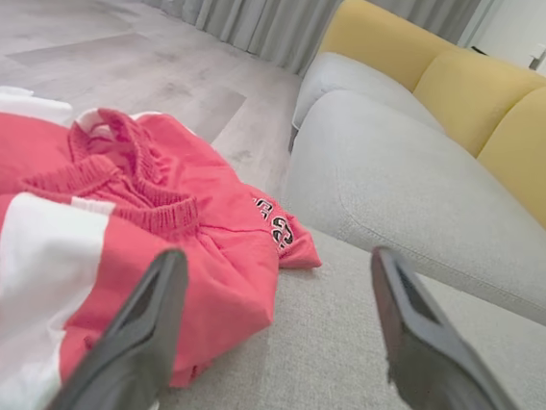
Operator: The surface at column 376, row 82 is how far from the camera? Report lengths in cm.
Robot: 215.0
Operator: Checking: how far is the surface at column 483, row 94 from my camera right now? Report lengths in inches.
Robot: 72.2
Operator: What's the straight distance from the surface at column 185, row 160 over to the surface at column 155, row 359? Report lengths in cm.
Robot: 28.6
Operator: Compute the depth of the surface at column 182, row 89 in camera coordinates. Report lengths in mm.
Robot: 2098
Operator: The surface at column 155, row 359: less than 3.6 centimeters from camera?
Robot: No
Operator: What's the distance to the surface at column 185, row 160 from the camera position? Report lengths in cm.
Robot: 35.6
